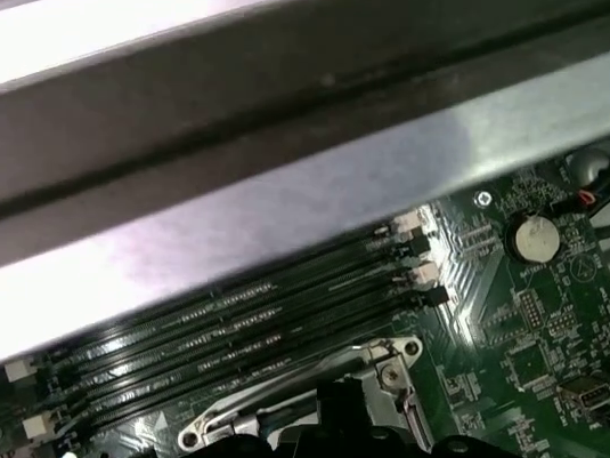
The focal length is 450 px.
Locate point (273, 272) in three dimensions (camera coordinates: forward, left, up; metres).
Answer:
(0.180, 0.013, -0.017)

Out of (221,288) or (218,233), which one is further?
(221,288)

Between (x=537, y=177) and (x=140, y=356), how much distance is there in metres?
0.181

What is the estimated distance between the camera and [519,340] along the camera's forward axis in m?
0.189

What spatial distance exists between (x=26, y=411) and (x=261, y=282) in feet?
0.302

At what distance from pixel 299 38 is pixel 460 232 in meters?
0.170

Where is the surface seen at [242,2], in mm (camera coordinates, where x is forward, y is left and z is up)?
(205, 29, 103)

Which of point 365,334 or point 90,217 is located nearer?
point 90,217

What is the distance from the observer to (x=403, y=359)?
181mm

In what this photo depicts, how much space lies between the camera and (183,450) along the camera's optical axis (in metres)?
0.175

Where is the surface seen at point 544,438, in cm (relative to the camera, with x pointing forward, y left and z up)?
(18.7, -10.1, -8.8)

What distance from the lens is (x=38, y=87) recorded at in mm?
33

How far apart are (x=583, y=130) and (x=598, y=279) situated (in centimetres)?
19.1

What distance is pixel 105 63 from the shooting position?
33mm

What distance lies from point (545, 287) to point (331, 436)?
13.2cm

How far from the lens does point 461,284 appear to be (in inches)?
7.43

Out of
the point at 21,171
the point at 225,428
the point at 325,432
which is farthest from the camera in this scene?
the point at 225,428

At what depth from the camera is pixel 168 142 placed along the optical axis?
0.033 meters

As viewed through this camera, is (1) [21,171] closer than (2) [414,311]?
Yes

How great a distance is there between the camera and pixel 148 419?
0.574ft

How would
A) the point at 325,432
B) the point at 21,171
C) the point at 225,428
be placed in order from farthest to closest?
the point at 225,428 → the point at 325,432 → the point at 21,171

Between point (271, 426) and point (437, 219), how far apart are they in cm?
10.6

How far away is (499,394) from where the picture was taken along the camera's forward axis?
18.7 centimetres
